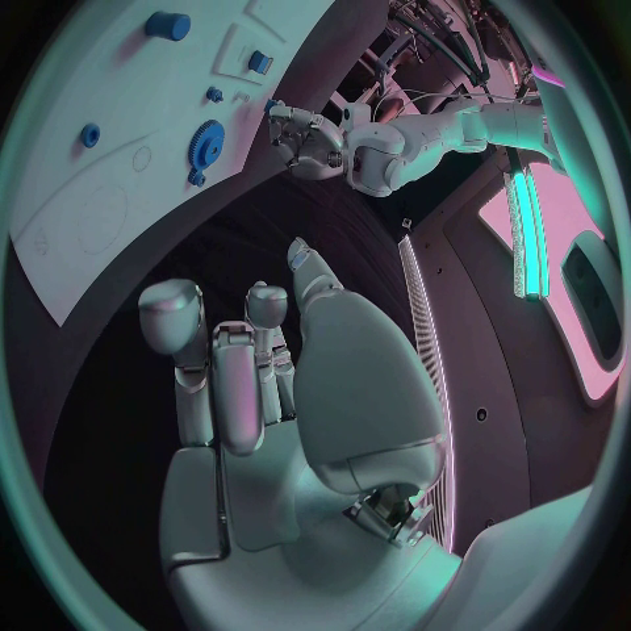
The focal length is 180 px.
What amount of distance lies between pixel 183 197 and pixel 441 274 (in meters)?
2.449

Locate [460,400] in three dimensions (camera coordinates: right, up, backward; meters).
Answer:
(1.215, -0.550, -1.068)

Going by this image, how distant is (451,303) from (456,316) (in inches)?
6.55

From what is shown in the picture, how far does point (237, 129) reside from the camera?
8.59 inches

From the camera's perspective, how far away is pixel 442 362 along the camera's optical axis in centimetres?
137.3

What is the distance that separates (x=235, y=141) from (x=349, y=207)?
2.156 metres

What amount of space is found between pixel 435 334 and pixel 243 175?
1.948 metres

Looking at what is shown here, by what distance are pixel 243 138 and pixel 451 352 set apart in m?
1.867

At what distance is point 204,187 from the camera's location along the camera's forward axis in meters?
0.248

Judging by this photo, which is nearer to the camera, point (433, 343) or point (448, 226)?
point (433, 343)

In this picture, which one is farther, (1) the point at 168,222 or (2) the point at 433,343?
(2) the point at 433,343

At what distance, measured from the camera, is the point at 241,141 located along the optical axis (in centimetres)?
25.2

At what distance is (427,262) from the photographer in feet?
7.006

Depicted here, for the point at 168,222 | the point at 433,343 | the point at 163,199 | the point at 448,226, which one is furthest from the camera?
the point at 448,226

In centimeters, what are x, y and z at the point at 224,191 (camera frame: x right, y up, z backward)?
(-19.5, 22.5, -33.8)

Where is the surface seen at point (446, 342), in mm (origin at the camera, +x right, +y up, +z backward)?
(1323, -211, -1426)

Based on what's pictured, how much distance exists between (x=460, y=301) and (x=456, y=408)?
88.0 centimetres

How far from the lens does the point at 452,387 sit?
1.179 metres

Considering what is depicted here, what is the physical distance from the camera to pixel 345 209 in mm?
1970

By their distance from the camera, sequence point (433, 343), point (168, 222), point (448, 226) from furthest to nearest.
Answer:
point (448, 226)
point (433, 343)
point (168, 222)

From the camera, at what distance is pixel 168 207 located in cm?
19.1

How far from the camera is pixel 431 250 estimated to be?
7.064 feet
